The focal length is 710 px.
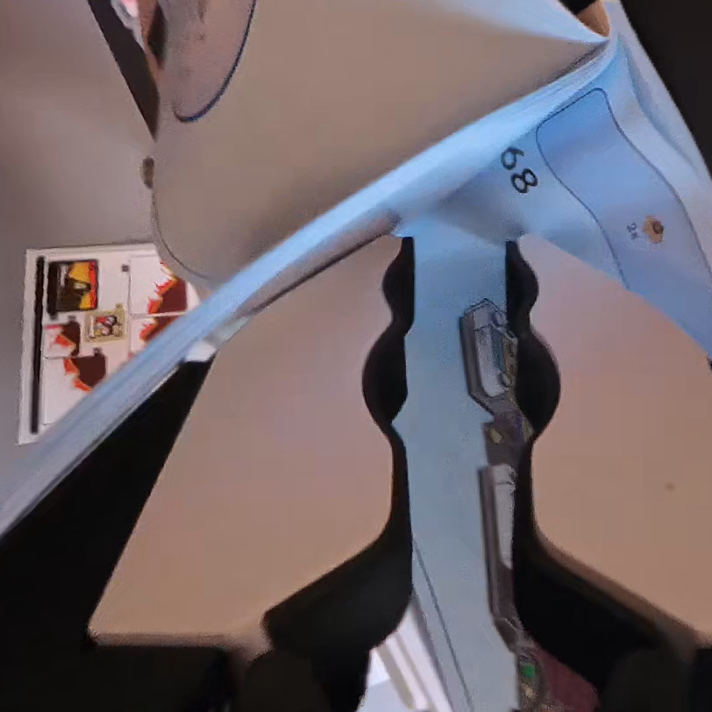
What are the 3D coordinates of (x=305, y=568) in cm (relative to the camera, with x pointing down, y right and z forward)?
(2.0, -0.4, 7.2)

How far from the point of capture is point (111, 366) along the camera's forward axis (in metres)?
0.38

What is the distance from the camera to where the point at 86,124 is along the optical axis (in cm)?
40.7

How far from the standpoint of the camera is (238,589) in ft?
0.23

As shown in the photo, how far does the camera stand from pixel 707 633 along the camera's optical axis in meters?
0.06

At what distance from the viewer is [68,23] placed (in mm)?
419

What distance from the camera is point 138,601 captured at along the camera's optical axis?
72 mm

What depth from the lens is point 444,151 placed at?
0.352ft

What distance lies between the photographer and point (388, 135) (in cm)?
13.2

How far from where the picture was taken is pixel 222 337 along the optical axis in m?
0.13
